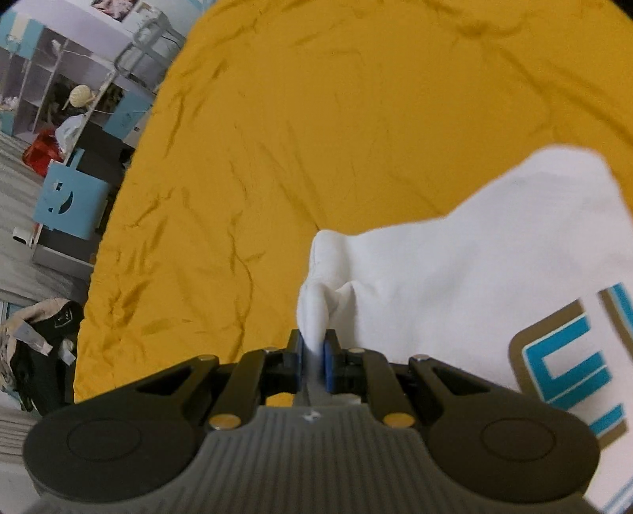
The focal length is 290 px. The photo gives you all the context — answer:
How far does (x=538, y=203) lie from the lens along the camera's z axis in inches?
6.24

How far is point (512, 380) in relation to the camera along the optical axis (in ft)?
0.466

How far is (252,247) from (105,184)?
1.685 metres

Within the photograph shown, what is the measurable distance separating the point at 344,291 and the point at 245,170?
25.3cm

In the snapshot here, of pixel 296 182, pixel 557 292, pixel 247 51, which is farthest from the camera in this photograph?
pixel 247 51

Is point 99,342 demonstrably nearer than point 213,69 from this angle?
Yes

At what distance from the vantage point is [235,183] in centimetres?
37.1

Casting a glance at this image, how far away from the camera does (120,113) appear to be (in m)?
1.359

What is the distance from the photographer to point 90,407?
0.051 metres

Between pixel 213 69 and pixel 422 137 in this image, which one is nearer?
pixel 422 137

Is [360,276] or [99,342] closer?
[360,276]

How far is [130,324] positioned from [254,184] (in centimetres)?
32.6

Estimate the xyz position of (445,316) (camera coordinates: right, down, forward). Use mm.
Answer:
(86, 31, 179)

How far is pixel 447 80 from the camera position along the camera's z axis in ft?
0.794

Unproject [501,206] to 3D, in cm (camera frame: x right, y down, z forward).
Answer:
(13.1, -4.3, 17.6)

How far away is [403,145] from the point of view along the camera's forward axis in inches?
9.91

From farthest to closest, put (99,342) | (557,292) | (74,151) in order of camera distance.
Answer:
(74,151) → (99,342) → (557,292)

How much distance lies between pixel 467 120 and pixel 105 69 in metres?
2.025

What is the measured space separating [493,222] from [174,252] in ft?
1.321

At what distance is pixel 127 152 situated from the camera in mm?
1929

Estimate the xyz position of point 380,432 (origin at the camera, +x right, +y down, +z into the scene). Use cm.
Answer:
(1.4, 3.4, 5.4)

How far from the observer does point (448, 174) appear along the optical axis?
0.222m

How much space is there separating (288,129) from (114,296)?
1.467 ft
